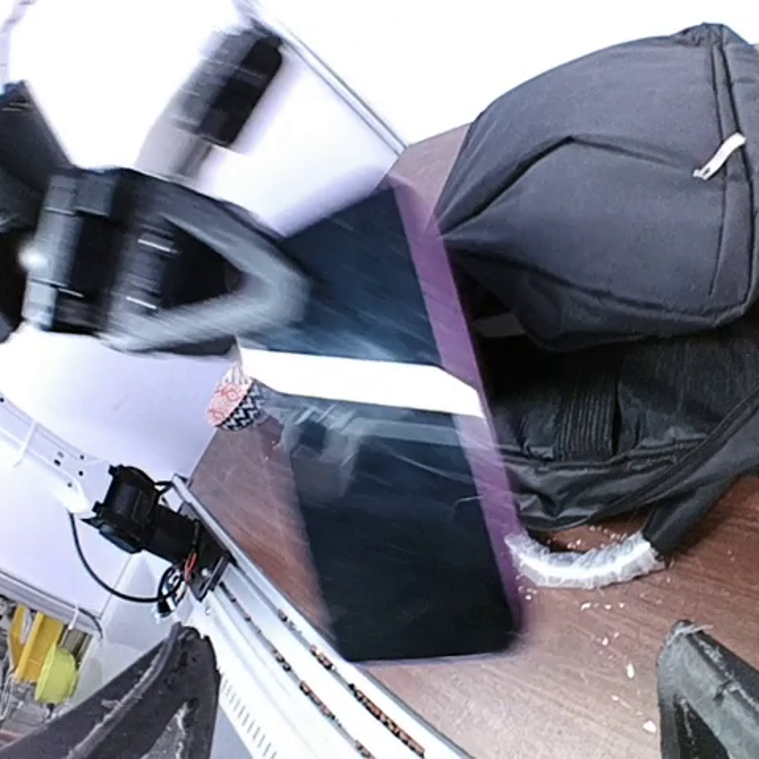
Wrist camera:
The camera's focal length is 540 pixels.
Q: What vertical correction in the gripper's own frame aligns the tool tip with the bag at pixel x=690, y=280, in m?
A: up by 0.04m
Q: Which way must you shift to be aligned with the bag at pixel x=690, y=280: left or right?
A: right
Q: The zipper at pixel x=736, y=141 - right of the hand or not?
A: yes
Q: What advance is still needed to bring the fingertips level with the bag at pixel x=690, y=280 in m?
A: 0.13m
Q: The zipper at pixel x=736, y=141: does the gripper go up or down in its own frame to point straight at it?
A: up
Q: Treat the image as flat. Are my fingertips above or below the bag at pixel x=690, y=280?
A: below
